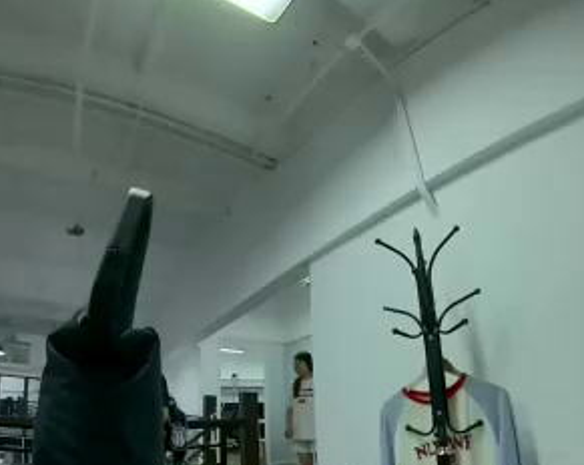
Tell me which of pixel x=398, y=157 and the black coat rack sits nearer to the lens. black coat rack
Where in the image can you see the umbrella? not in frame
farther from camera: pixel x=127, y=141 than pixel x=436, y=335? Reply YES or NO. YES
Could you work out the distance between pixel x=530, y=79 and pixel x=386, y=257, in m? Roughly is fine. 1.1
